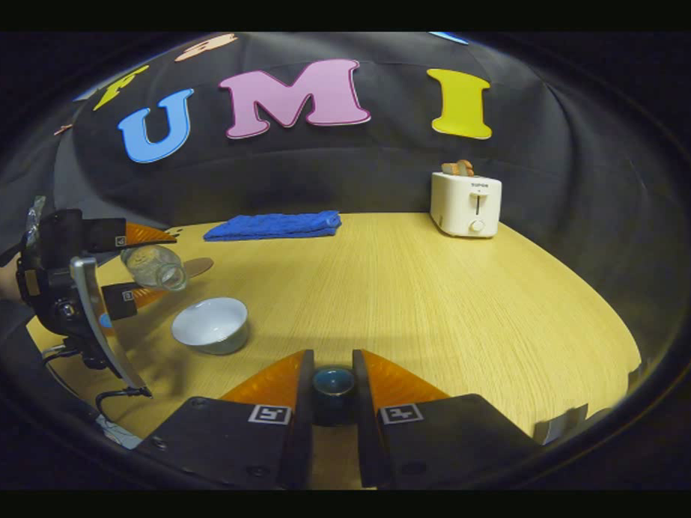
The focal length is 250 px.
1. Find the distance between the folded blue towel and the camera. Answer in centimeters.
57.5 cm
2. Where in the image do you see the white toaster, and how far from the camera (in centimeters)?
x=466, y=203, 44.0 cm
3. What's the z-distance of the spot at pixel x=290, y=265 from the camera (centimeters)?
40.9 cm
